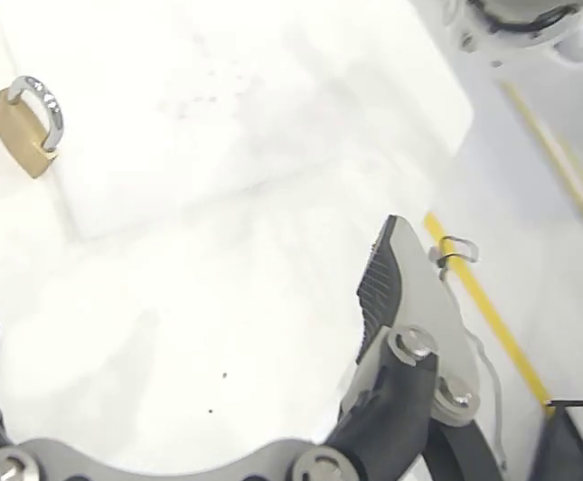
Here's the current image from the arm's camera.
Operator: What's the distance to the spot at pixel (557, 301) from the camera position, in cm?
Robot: The camera is 271.1 cm from the spot at pixel (557, 301).
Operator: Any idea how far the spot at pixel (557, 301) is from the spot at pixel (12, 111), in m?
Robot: Around 2.977 m, point to point.
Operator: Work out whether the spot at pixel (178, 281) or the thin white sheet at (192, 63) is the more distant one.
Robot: The thin white sheet at (192, 63) is more distant.
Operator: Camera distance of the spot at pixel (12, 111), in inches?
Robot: Somewhere near 7.4 in.
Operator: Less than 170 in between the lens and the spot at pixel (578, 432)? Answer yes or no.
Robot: yes
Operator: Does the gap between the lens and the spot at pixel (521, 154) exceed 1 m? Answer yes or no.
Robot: yes
